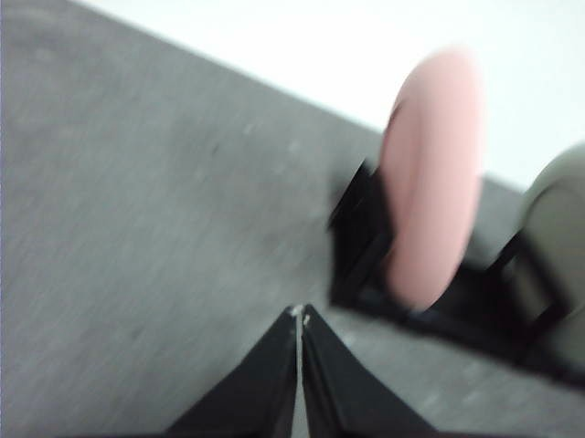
Prompt: Which has more distance from the camera: the pink plate located at (430, 177) or the point at (414, 393)?
1) the point at (414, 393)
2) the pink plate located at (430, 177)
Response: 1) the point at (414, 393)

Prompt: What depth would a depth sensor at the camera report for the point at (429, 346)?
1) 7.0 in
2) 14.1 in
3) 9.9 in
Response: 2) 14.1 in

Prompt: how far away is the point at (300, 252) from the camera in this shot
1) 15.1 in
2) 9.1 in
Response: 1) 15.1 in

Prompt: Find the distance between the point at (132, 301) and the camera.
1) 5.5 in
2) 10.7 in
Response: 2) 10.7 in

Prompt: What's the camera depth reading for the point at (444, 286)?
1) 11.3 in
2) 6.8 in
3) 4.1 in
Response: 1) 11.3 in

Prompt: how far apart the pink plate located at (430, 177) and the point at (132, 301)
1) 4.6 in
2) 8.2 in
3) 14.4 in
Response: 2) 8.2 in

Prompt: What depth would a depth sensor at the camera report for the point at (374, 263)?
1) 12.5 in
2) 18.3 in
3) 26.8 in
Response: 1) 12.5 in

Prompt: Find the depth of the point at (178, 149).
1) 17.3 in
2) 37.5 in
3) 25.5 in
4) 11.7 in
Response: 1) 17.3 in

